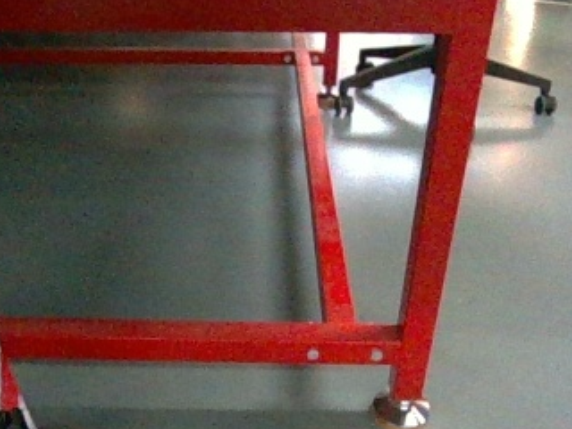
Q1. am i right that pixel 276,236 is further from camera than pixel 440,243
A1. yep

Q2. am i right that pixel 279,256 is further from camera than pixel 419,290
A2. yep

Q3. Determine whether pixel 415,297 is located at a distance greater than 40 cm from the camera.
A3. yep

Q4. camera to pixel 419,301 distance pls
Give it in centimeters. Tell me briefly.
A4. Roughly 86.0 cm.

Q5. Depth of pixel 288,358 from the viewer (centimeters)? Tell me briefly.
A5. 89.4 cm from the camera.

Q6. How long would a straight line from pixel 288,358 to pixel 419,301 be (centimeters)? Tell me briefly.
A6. I'd say 17.7 cm.

